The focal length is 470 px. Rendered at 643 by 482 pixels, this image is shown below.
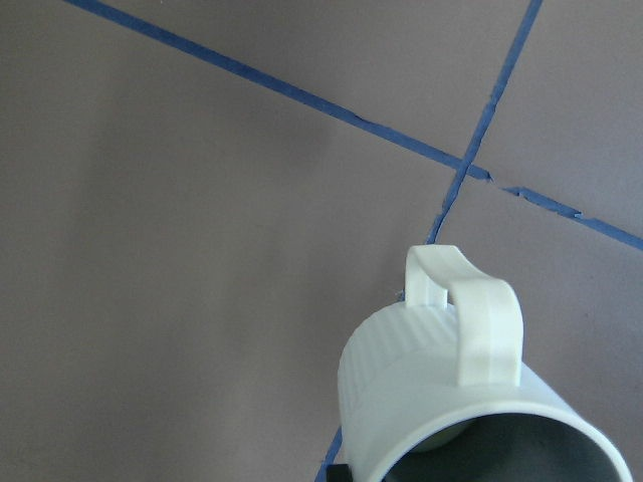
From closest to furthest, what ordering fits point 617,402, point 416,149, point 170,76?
point 170,76 → point 416,149 → point 617,402

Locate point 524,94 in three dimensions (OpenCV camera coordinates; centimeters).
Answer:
(17.6, -12.9, 40.5)

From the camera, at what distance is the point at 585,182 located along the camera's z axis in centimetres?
42.7

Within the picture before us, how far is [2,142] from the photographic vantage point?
0.37 m

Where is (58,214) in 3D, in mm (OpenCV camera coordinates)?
(-216, -24, 382)

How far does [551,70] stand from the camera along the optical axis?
403 mm

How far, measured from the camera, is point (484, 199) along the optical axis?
16.54 inches

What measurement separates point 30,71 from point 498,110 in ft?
1.25

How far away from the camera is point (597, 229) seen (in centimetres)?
43.8

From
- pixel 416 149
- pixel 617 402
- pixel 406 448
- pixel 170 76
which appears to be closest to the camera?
pixel 406 448

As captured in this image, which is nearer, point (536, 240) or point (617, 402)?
point (536, 240)

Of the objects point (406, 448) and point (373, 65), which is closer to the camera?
point (406, 448)

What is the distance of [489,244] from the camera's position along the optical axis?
0.43 meters

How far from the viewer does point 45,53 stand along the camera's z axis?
358mm

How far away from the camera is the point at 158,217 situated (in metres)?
0.39

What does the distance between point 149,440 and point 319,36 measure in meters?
0.39

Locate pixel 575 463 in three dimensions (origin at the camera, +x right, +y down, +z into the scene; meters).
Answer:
(0.083, 0.072, 0.152)

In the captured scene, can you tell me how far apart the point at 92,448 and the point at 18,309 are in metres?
0.14

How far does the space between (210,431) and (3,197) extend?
26.9 cm

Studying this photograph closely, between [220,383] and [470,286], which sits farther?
[220,383]

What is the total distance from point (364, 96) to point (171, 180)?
175mm

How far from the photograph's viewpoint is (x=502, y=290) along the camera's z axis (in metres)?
0.14

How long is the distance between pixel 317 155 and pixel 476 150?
14.0 centimetres
